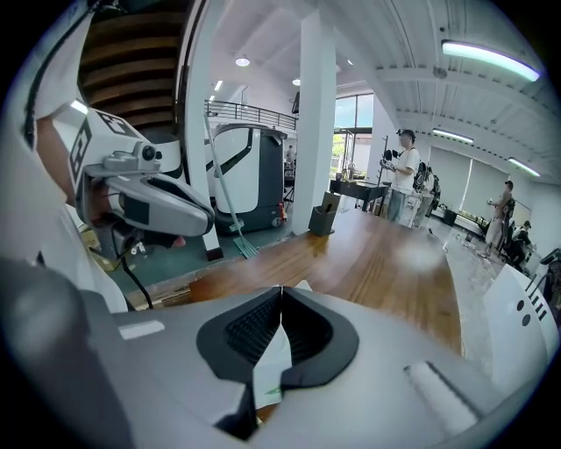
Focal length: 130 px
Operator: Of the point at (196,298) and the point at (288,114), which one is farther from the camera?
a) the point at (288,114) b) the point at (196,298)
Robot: a
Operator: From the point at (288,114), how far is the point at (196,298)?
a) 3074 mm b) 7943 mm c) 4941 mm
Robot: b
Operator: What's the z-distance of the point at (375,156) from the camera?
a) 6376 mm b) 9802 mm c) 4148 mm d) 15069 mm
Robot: c
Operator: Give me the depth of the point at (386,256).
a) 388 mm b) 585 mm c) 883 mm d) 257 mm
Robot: a
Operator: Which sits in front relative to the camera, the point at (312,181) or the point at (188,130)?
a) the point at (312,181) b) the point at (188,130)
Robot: b
